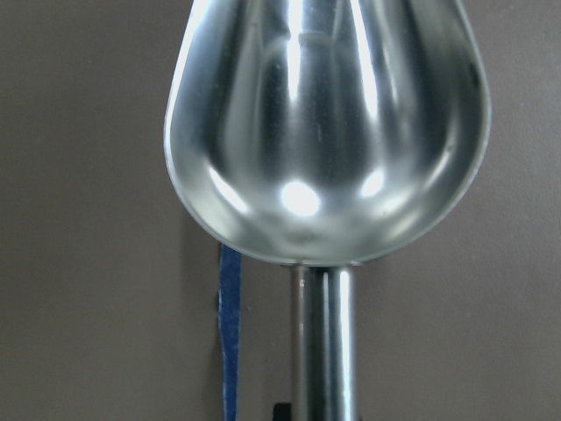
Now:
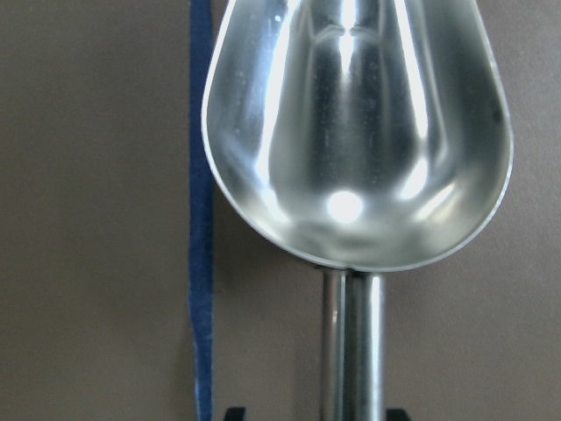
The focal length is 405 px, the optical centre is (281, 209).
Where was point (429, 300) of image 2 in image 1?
[427, 322]
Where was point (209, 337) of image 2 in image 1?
[235, 347]
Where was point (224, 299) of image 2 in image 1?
[249, 315]
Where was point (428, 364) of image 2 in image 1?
[424, 378]
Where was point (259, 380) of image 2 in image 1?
[277, 385]
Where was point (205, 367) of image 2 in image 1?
[232, 372]
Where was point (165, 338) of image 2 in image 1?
[198, 347]
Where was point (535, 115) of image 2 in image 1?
[529, 161]
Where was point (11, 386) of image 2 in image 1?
[70, 382]
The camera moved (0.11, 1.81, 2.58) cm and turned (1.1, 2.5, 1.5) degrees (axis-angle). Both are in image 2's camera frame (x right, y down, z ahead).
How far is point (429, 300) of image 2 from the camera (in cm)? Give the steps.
Same point in image 1: (427, 322)
Lens distortion: small
With the camera's turn undone = (427, 322) rotated by (-1.1, -2.5, -1.5) degrees = (411, 325)
Parallax in y = 325 - 300 = 25 px
Pixels from centre = 325 - 209 = 116 px
Depth = (focal length * move down - pixels from centre * move ahead) / parallax = (405 * 1.81 - 116 * 2.58) / 25 = (733.05 - 299.28) / 25 = 433.77 / 25 = 17.4 cm
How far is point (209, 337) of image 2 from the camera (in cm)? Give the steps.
Same point in image 1: (235, 347)
Lens distortion: small
With the camera's turn undone = (235, 347) rotated by (-1.1, -2.5, -1.5) degrees = (220, 358)
Parallax in y = 358 - 337 = 21 px
Pixels from centre = 358 - 209 = 149 px
Depth = (focal length * move down - pixels from centre * move ahead) / parallax = (405 * 1.81 - 149 * 2.58) / 21 = (733.05 - 384.42) / 21 = 348.63 / 21 = 16.6 cm
